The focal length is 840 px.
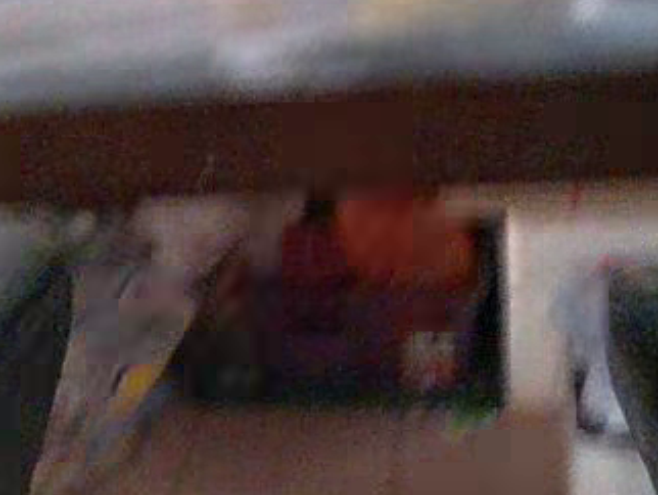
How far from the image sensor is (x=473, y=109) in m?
0.347

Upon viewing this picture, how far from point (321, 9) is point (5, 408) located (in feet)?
1.054

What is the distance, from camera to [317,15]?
0.369 meters

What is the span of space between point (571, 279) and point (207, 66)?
65.1 cm

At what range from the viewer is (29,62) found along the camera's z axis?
37.7 cm

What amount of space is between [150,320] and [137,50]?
715 mm

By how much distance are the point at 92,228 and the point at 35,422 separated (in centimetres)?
97.9

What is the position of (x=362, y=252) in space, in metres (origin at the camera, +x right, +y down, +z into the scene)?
(0.041, 0.006, 1.039)

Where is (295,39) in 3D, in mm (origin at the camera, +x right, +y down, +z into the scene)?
(-15, -88, 350)

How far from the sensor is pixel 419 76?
34.0 cm

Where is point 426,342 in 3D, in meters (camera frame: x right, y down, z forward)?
(0.126, 0.125, 1.100)

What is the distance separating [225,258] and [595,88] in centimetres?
77.9

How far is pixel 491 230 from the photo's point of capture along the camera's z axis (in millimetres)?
992

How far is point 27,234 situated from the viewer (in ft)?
0.297

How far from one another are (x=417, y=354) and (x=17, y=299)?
3.460ft

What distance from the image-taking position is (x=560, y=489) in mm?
1008

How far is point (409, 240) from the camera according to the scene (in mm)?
1018

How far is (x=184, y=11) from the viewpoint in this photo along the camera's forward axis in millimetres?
397
